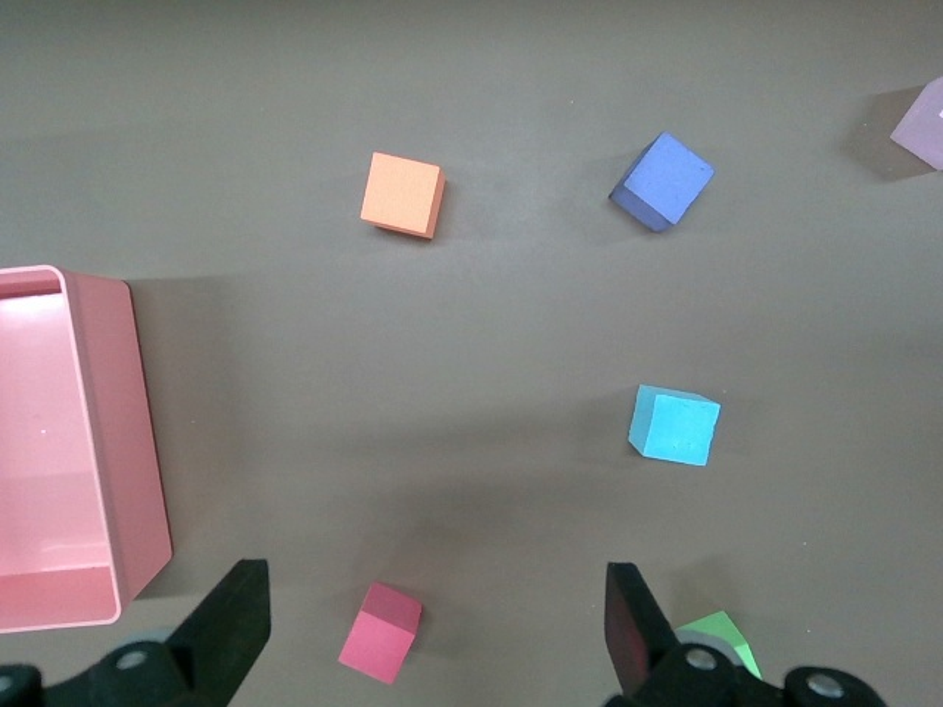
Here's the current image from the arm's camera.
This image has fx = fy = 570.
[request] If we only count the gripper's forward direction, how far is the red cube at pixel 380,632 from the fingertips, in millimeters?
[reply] 360 millimeters.
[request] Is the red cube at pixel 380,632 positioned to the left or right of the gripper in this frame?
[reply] Left.
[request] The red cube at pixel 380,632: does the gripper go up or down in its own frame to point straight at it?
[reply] Down.
